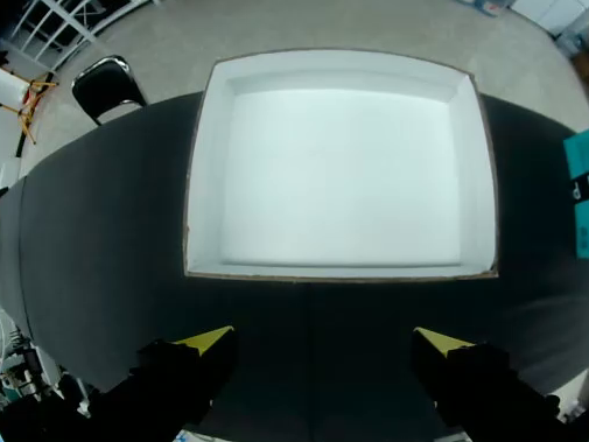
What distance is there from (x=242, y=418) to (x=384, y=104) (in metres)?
0.61

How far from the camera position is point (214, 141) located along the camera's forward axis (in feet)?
1.07

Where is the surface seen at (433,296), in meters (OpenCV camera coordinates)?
(0.209, 0.114, 0.318)

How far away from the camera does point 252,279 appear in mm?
254

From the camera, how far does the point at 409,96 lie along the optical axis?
1.133 ft

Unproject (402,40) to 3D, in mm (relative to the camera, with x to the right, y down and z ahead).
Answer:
(604, -1123, 1092)

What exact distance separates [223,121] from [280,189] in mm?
143

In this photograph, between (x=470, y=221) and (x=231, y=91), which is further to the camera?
(x=231, y=91)

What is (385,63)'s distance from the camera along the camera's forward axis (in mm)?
277

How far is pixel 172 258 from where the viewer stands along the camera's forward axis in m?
0.38

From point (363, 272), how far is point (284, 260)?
119 millimetres

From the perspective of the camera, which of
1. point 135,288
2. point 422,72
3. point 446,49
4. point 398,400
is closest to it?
point 422,72

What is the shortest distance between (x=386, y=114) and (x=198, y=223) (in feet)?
1.05

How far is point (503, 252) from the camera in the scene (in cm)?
30.4

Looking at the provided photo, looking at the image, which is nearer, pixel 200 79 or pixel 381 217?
pixel 381 217

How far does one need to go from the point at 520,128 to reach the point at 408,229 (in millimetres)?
350

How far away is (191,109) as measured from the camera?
0.40m

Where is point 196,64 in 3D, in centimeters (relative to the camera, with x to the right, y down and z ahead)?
(-70.5, -107.5, 135.3)

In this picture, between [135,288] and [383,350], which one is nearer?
[383,350]

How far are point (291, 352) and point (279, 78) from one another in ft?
1.39

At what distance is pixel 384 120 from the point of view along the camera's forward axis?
349 mm

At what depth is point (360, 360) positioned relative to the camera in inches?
12.79

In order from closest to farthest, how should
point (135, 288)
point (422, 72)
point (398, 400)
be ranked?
1. point (422, 72)
2. point (398, 400)
3. point (135, 288)
